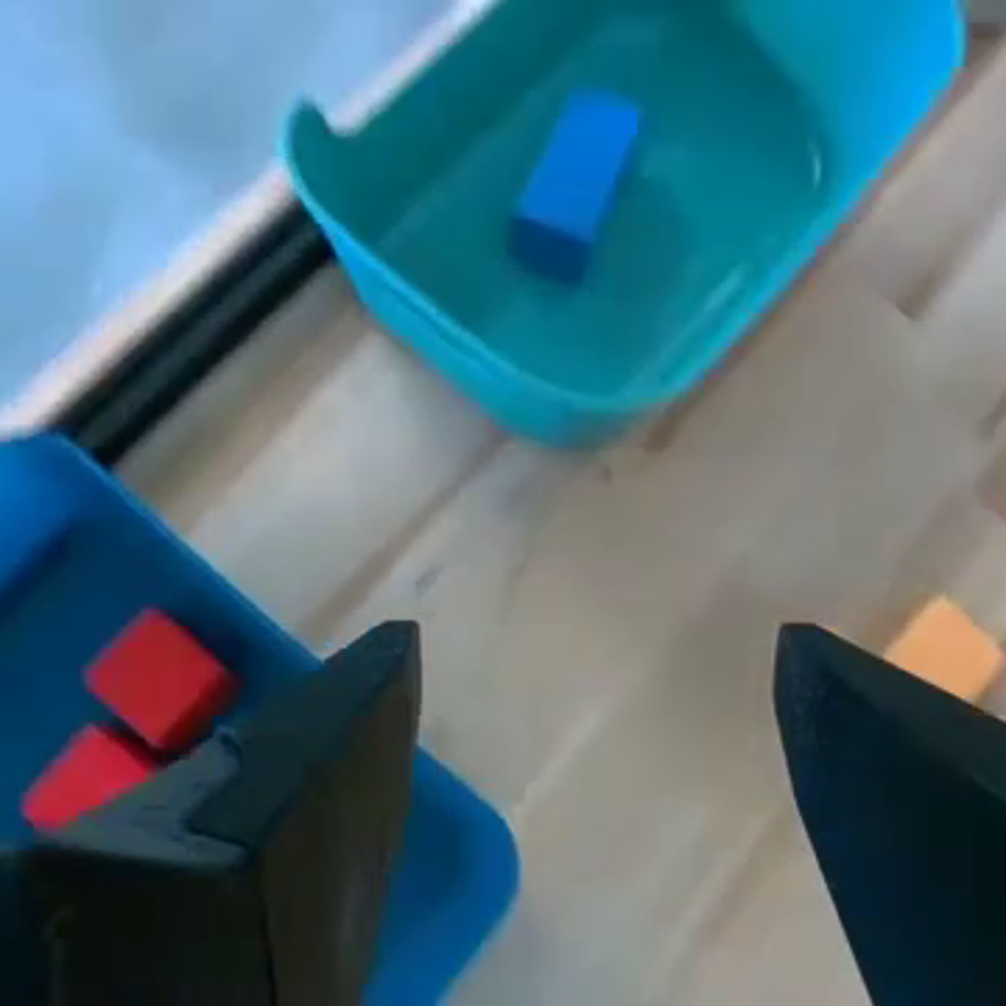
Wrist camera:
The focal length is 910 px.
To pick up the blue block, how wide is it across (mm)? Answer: 28
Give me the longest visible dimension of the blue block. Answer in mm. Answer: 67
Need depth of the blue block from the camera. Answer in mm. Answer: 314
